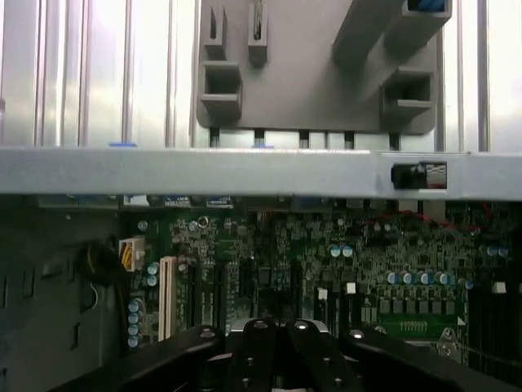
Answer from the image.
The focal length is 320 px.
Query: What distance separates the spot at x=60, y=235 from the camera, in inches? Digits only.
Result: 7.3
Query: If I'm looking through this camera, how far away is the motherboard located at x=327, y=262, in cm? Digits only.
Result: 26.0
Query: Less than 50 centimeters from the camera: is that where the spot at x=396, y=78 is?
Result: Yes
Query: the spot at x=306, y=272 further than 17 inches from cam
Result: No
